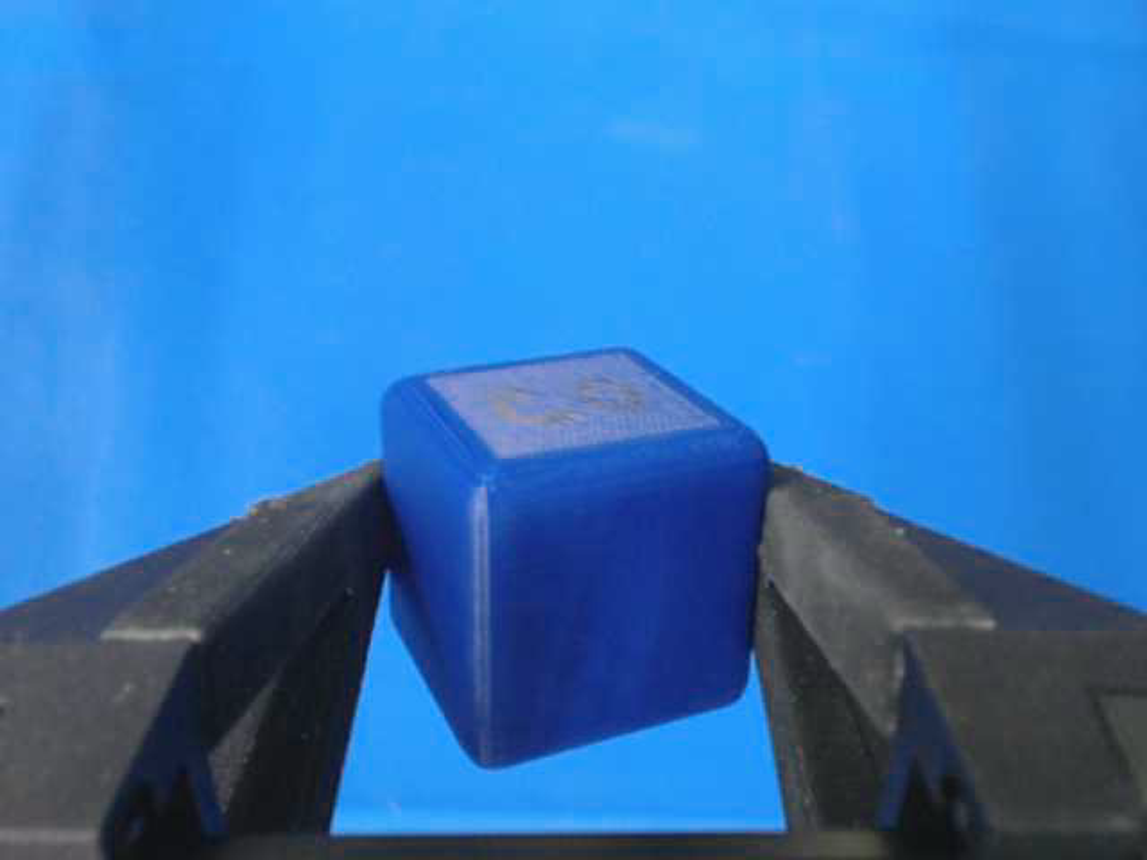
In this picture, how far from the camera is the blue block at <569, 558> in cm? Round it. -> 13
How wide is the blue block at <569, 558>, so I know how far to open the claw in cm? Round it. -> 5
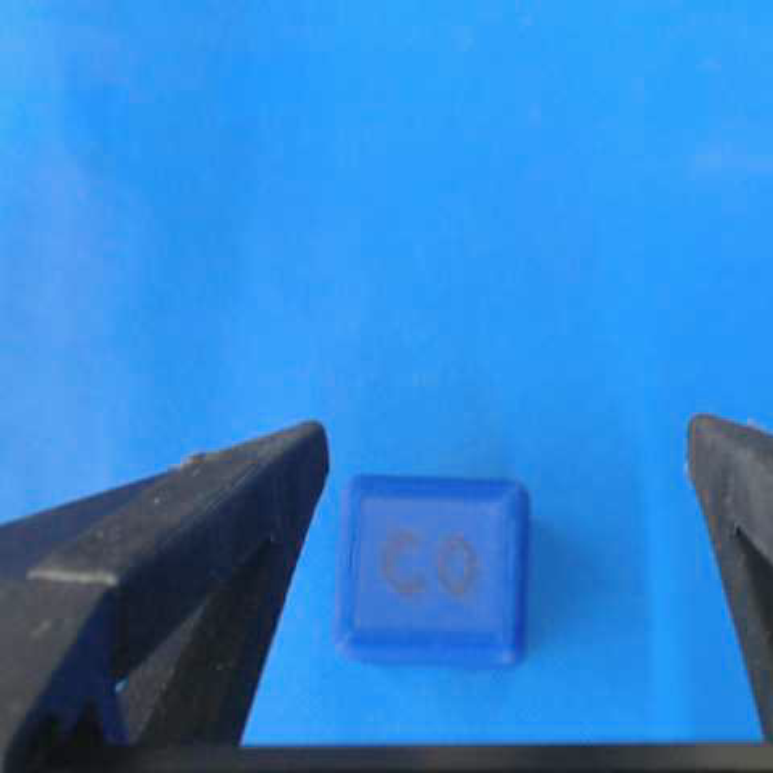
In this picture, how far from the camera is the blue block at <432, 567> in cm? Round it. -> 22
